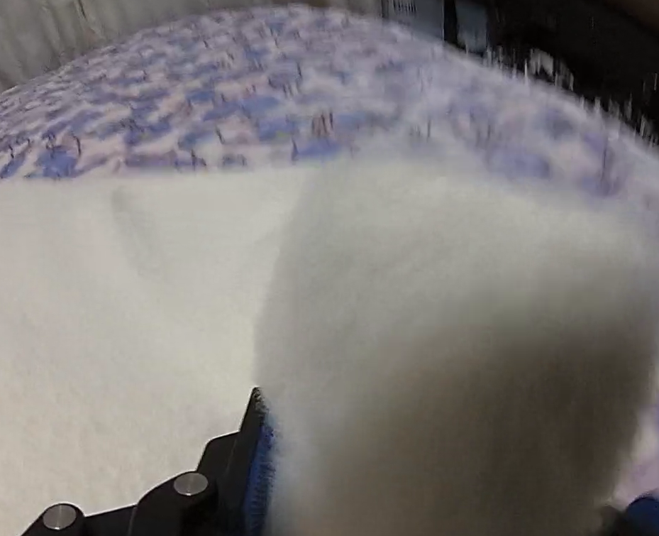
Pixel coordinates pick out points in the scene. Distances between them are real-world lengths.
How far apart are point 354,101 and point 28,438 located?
43.7 cm

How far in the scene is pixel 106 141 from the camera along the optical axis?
1.441ft

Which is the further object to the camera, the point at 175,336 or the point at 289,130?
the point at 289,130

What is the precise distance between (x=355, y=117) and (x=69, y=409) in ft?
1.25

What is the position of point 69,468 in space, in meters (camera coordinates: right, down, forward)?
(-0.079, 0.060, 0.105)

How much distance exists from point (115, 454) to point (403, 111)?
40.9cm

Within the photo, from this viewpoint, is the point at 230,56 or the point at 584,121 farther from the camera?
the point at 230,56

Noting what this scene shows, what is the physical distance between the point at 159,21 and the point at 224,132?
2.967 ft

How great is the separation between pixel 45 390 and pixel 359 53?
1.975ft

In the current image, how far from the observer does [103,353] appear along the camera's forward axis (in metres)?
0.14

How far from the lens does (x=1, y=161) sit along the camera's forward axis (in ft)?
1.45

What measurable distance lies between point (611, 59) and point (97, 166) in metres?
0.82

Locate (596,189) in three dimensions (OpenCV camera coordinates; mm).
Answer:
(222, -68, 311)

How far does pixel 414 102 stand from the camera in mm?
442

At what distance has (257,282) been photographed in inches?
6.57

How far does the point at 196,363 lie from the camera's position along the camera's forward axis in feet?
0.46

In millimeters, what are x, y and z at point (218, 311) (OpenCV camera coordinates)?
(-40, 16, 156)

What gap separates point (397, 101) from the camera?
1.479ft

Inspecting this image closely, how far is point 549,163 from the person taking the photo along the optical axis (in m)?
0.34

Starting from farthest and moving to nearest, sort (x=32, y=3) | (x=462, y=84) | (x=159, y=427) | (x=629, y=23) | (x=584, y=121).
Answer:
(x=32, y=3)
(x=629, y=23)
(x=462, y=84)
(x=584, y=121)
(x=159, y=427)

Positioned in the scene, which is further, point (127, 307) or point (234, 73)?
point (234, 73)

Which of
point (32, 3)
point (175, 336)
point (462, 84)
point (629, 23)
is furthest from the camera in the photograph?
point (32, 3)

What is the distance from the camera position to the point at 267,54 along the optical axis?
61.0 cm
